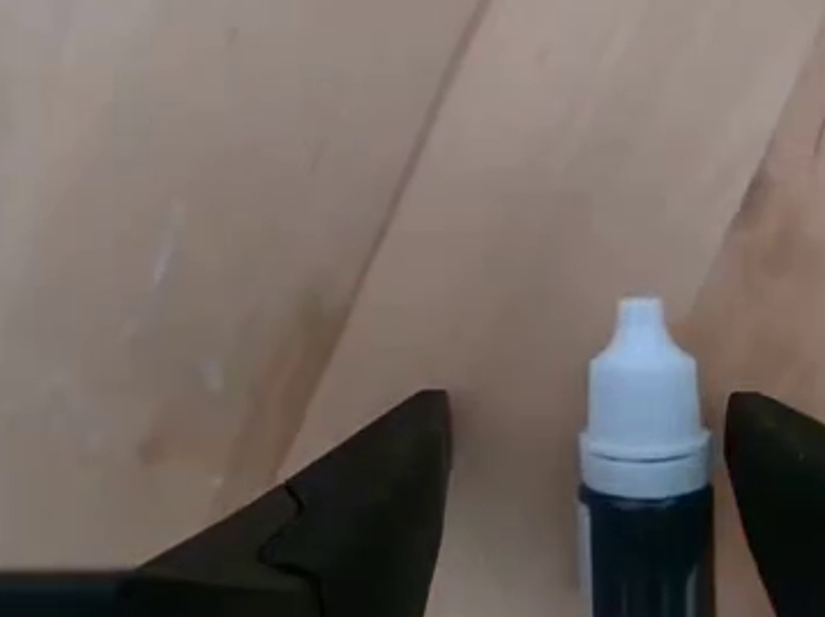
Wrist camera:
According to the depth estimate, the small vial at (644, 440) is 9.8 cm from the camera.
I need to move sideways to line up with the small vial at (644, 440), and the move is 0.6 cm right.
